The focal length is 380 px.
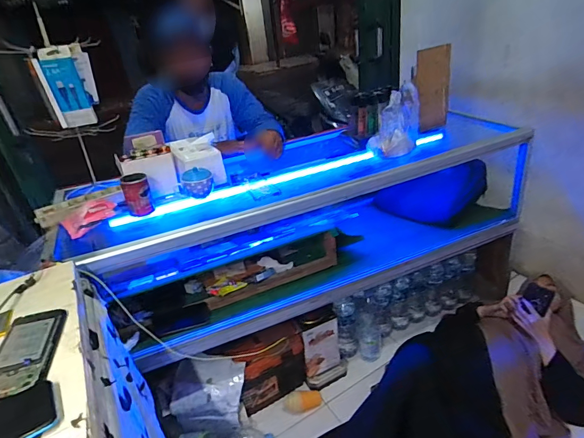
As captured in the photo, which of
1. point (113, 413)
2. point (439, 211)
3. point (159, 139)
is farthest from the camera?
point (439, 211)

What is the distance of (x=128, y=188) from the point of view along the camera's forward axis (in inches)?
38.06

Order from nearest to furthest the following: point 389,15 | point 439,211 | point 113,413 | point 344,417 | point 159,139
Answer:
1. point 113,413
2. point 159,139
3. point 344,417
4. point 439,211
5. point 389,15

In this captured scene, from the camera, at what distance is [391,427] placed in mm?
1113

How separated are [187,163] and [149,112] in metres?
0.46

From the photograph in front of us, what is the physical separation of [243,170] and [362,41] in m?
1.03

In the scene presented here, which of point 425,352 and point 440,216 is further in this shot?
point 440,216

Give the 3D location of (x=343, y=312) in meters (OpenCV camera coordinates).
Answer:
(0.199, 0.358, 1.464)

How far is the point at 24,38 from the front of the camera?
3.161 ft

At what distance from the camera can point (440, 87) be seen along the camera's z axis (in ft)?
4.79

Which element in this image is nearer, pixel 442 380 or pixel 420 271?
pixel 442 380

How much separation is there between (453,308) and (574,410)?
58.4cm

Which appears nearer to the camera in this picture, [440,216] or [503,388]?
[503,388]

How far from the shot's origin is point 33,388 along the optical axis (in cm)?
48.3

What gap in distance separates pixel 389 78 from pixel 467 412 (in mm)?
1482

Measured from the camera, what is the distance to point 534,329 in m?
1.28

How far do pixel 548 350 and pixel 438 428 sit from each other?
1.515ft

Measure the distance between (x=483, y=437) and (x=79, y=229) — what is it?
4.198ft

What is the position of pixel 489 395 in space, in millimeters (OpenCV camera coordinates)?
(621, 555, 1202)

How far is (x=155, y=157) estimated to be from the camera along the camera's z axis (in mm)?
1082

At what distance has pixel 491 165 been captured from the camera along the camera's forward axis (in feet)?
4.93

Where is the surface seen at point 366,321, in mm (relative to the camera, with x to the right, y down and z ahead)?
(295, 407, 1507)

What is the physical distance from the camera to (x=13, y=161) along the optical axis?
1.19m
